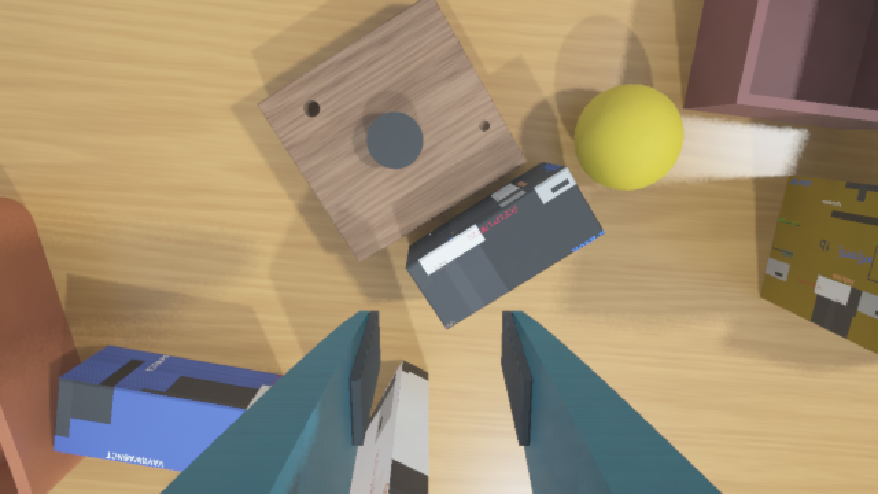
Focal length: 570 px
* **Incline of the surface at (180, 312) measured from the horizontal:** 0°
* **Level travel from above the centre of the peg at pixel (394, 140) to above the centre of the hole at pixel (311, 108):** 3.6 cm
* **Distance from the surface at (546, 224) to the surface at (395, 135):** 6.7 cm
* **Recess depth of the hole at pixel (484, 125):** 0.3 cm
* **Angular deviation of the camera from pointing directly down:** 11°
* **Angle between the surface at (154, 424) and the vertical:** 90°
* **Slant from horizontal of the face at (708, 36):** 90°
